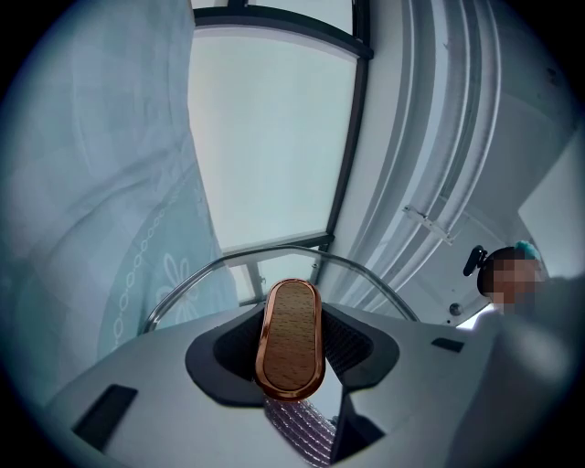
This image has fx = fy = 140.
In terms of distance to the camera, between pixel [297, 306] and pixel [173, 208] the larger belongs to pixel [173, 208].
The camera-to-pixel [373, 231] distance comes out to 124.1 centimeters.
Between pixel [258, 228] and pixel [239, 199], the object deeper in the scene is pixel [258, 228].
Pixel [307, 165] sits 97.9 centimeters from the camera.
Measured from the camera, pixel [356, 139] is 91.5 centimeters away.
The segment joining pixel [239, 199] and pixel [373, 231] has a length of 122.9 centimeters.
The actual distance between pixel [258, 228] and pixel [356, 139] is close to 109.6 centimeters.
